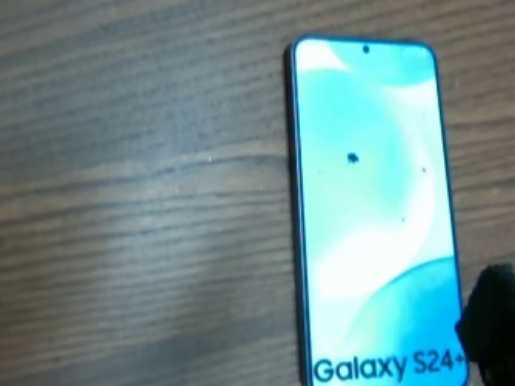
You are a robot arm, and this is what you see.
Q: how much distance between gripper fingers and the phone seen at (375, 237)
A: About 146 millimeters from the phone seen at (375, 237).
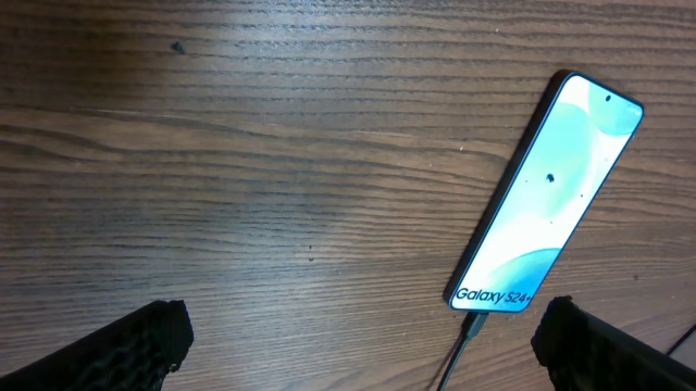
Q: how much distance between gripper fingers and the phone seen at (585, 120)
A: About 185 millimeters from the phone seen at (585, 120).
